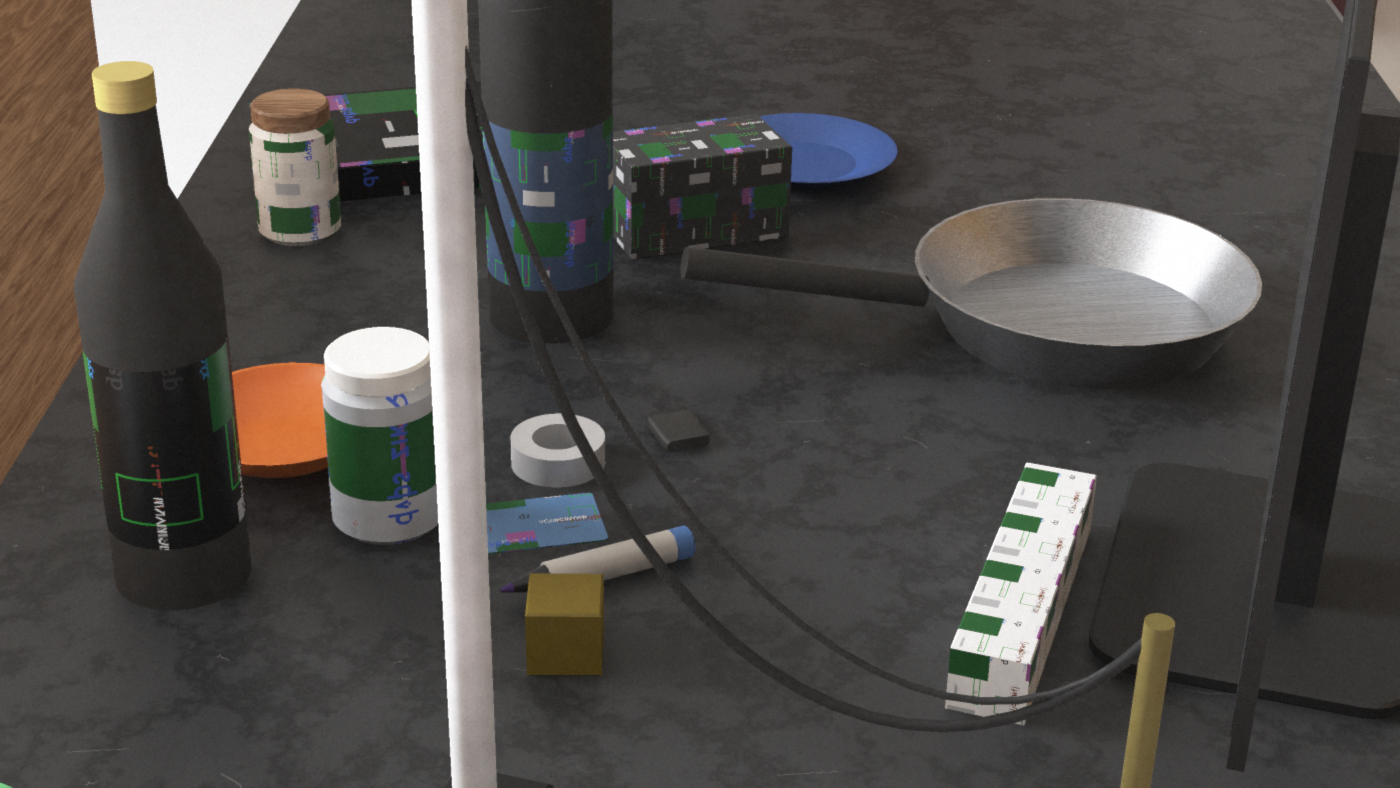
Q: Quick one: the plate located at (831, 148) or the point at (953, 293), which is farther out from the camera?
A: The plate located at (831, 148).
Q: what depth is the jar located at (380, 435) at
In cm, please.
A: 119 centimeters.
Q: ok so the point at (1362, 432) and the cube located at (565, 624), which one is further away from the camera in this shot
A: The point at (1362, 432).
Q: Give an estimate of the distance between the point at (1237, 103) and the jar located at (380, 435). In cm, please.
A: 100 centimeters.
